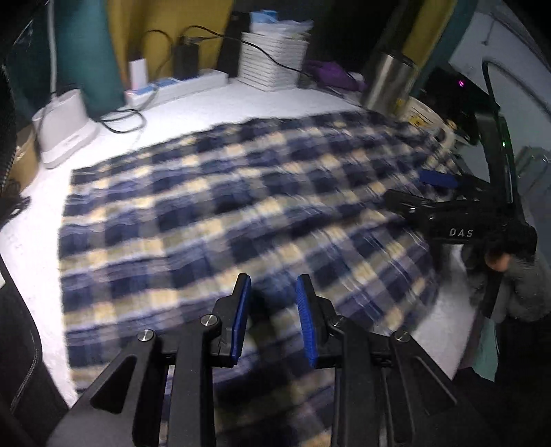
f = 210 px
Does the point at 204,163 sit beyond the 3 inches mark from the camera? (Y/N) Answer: Y
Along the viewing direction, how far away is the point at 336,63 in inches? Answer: 14 inches
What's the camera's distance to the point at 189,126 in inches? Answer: 9 inches
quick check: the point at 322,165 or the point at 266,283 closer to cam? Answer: the point at 266,283
